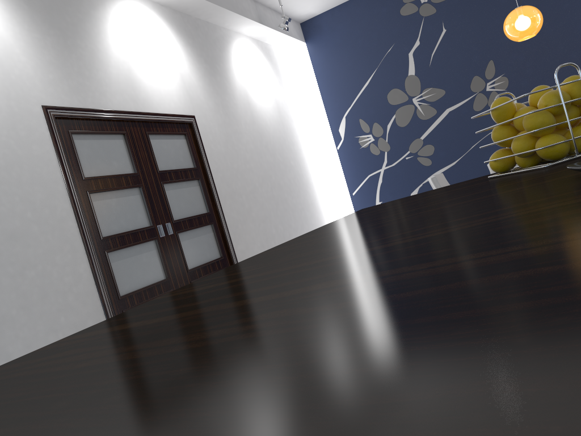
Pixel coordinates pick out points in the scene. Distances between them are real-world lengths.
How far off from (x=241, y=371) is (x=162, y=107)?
4.66 metres

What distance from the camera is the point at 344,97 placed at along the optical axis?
7.38 meters

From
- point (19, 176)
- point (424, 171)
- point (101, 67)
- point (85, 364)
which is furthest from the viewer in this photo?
point (424, 171)

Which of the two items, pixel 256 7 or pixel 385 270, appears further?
pixel 256 7

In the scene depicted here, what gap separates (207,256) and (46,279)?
5.69ft

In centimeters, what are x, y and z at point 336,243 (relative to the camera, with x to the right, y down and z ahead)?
(6, 3, 67)

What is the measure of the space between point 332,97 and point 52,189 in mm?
4927

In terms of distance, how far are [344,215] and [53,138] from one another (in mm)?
5181

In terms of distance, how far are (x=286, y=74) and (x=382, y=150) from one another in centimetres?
178

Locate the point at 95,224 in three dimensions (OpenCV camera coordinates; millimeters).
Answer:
(-1404, 47, 3614)

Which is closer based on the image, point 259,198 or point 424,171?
point 259,198

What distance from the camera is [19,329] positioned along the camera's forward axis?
2917 millimetres

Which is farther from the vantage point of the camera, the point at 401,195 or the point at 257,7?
the point at 401,195

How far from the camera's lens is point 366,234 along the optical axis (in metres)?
0.67

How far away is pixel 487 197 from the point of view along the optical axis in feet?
2.28

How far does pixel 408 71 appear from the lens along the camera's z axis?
6.94 metres

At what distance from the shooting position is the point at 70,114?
363 centimetres

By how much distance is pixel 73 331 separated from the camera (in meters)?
3.22

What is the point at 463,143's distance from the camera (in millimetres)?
6780

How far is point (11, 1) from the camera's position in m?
3.43

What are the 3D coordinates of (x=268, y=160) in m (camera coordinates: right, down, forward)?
(-0.27, -0.71, 6.17)

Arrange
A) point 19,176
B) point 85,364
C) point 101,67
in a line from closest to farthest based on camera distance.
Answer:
point 85,364
point 19,176
point 101,67

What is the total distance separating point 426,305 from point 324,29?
7.66 metres
